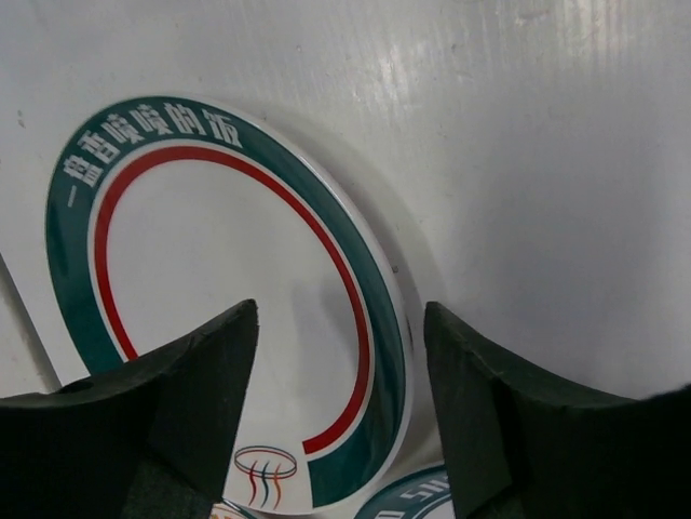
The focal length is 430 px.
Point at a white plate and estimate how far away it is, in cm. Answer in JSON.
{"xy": [186, 211], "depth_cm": 20.0}
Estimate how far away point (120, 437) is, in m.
0.065
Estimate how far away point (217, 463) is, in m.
0.110
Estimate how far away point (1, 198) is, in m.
0.267
